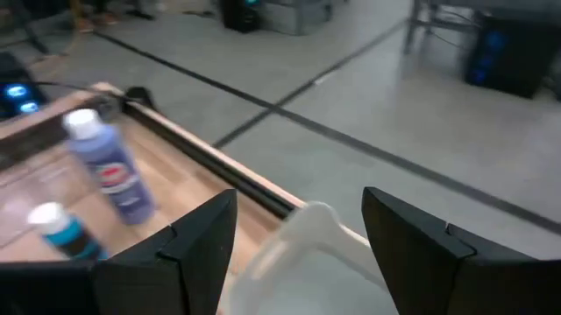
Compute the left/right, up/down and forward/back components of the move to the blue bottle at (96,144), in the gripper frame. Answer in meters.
Move the gripper 0.207 meters left, 0.041 meters down and 0.193 meters forward.

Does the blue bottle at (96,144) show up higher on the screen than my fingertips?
Yes.

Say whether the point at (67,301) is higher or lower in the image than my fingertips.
The point at (67,301) is lower in the image.

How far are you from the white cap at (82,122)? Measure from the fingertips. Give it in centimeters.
The white cap at (82,122) is 28.7 centimeters away.

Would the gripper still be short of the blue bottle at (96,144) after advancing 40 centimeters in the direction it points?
no

